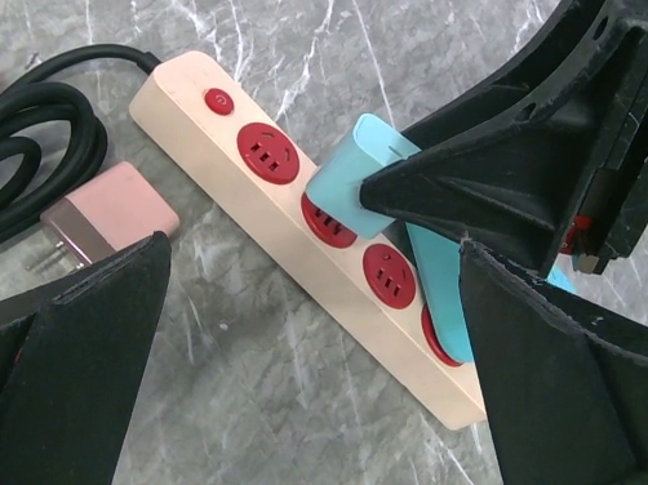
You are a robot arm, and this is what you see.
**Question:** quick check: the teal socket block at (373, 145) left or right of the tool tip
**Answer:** right

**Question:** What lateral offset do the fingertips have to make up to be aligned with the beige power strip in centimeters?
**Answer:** left by 6.3

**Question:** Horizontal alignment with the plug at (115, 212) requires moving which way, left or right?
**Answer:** left

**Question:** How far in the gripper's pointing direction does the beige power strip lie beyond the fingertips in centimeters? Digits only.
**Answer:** 10.0

